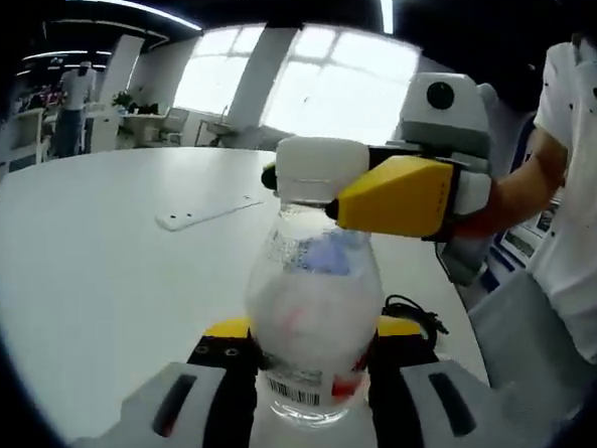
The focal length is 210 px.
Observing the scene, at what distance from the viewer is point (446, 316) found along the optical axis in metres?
0.31

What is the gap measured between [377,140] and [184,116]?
8.516 ft

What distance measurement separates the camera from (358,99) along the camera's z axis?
2.20m

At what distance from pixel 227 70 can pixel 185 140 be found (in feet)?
4.64

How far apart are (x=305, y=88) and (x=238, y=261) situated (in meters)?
2.83

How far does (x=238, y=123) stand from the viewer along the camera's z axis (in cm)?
283.7

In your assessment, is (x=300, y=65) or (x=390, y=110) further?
(x=300, y=65)

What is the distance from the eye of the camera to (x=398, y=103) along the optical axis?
2.02 m

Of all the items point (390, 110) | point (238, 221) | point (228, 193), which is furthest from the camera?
point (390, 110)

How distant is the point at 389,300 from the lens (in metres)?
0.32

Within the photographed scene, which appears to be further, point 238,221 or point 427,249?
point 427,249

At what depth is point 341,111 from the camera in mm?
2332

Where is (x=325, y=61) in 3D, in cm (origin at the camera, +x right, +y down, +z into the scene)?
(32.1, -216.7, 220.5)

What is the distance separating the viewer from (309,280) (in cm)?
6.7

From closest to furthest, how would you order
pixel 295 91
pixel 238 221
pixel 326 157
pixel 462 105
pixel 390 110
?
pixel 326 157 → pixel 462 105 → pixel 238 221 → pixel 390 110 → pixel 295 91

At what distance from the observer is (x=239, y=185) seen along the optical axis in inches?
23.66

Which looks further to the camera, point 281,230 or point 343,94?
point 343,94

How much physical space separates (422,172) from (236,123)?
130.93 inches

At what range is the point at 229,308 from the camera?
0.706 ft

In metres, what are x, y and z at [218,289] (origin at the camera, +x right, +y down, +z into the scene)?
(-0.097, 0.078, 0.235)

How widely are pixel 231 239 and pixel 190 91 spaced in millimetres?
4265

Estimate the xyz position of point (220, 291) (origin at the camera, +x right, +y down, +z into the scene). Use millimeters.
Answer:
(-94, 80, 234)

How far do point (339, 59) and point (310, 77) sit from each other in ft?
1.54
